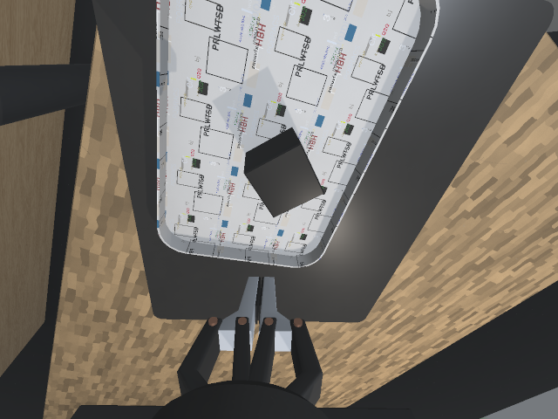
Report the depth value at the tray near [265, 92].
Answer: 21.5cm
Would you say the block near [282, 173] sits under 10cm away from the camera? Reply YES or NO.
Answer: NO
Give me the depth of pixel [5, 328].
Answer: 93.4cm
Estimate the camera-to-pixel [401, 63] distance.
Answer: 21.1cm
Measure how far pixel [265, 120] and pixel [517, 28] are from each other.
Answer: 24.0cm
